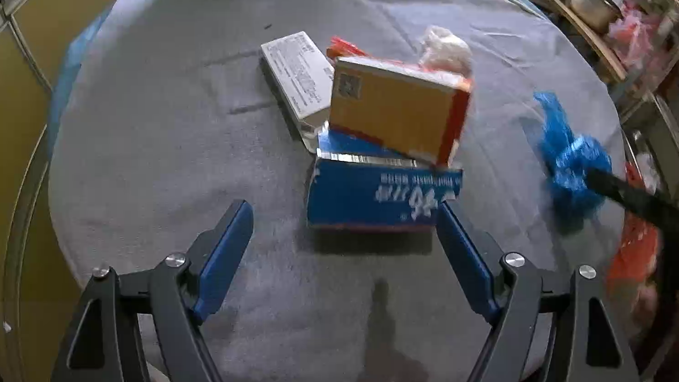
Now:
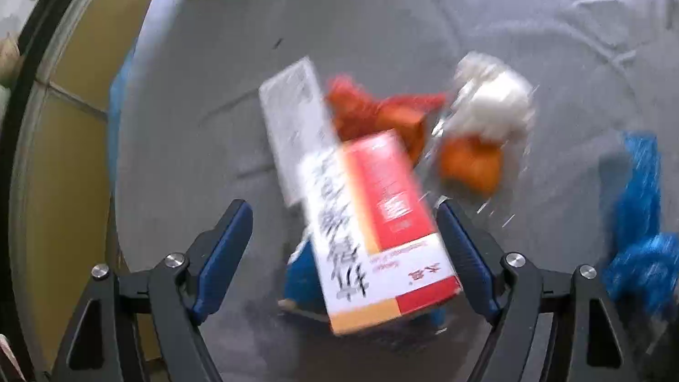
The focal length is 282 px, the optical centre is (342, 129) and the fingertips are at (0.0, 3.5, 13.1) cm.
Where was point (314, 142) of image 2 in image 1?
[321, 75]
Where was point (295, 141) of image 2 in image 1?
[301, 75]
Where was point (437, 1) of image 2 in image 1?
[391, 19]
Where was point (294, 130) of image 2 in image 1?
[299, 69]
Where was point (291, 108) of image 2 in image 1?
[295, 56]
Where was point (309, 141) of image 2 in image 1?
[314, 75]
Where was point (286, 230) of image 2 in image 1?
[288, 155]
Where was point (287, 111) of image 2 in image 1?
[290, 58]
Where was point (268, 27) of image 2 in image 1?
[256, 16]
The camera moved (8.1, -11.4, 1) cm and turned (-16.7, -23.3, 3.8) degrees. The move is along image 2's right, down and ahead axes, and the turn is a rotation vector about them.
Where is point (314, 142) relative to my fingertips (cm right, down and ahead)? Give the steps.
Match in image 1: (321, 75)
Lens distortion: small
Corrected for the turn = (321, 75) rotated by (16.7, 23.3, -3.8) degrees = (437, -27)
Shift in y = -27 - 142 = -169 px
Pixels from centre = -27 - 129 = -156 px
Depth = (focal length * move down - pixels from centre * move ahead) / shift = (282 * (-11.4) - (-156) * 1) / (-169) = (-3214.8 - (-156)) / (-169) = -3058.8 / (-169) = 18.1 cm
Right of the camera = (x - centre x) * depth / focal length = (314 - 342) * 18.1 / 282 = -1.8 cm
Down from the camera = (y - centre y) * depth / focal length = (142 - 129) * 18.1 / 282 = 0.8 cm
From the fingertips = (right, down, depth) - fingertips = (-1.8, 0.8, 18.1) - (0.0, 3.5, 13.1) = (-1.8, -2.7, 5.0) cm
Would the fingertips close on that exact spot? no
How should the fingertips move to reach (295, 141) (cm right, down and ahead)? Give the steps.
Match in image 1: (301, 75)
Lens distortion: small
Corrected for the turn = (301, 75) rotated by (16.7, 23.3, -3.8) degrees = (413, -22)
Shift in y = -22 - 141 = -163 px
Pixels from centre = -22 - 129 = -151 px
Depth = (focal length * move down - pixels from centre * move ahead) / shift = (282 * (-11.4) - (-151) * 1) / (-163) = (-3214.8 - (-151)) / (-163) = -3063.8 / (-163) = 18.8 cm
Right of the camera = (x - centre x) * depth / focal length = (295 - 342) * 18.8 / 282 = -3.1 cm
Down from the camera = (y - centre y) * depth / focal length = (141 - 129) * 18.8 / 282 = 0.8 cm
From the fingertips = (right, down, depth) - fingertips = (-3.1, 0.8, 18.8) - (0.0, 3.5, 13.1) = (-3.1, -2.7, 5.7) cm
Would the fingertips close on that exact spot? no
